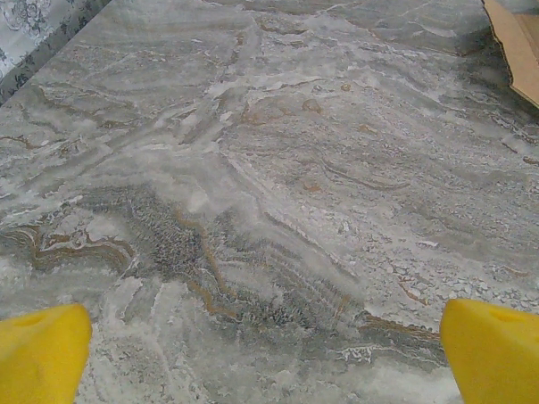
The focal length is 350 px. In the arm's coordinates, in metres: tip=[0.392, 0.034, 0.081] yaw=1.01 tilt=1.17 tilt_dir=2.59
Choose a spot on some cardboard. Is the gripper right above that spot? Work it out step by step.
Cardboard: at (516, 31)
Spot straight below the gripper: (266, 381)
Error right in the image ~ 0.206 m
Error up in the image ~ 0.249 m
Image right, in the arm's axes = (cos(yaw), sin(yaw)) = (cos(1.01), sin(1.01)) = (0.532, 0.847)
Image up, in the arm's axes = (-sin(yaw), cos(yaw)) = (-0.847, 0.532)
Move = error right * image right + error up * image up = 0.206 * (0.532, 0.847) + 0.249 * (-0.847, 0.532) = (-0.101, 0.307) m
New position = tip + move = (0.392, 0.034) + (-0.101, 0.307) = (0.291, 0.341) m
Length of the move = sqrt((-0.101)**2 + 0.307**2) = 0.323 m
Lined up (within 0.02 m)? 0.323 >= 0.02, so no
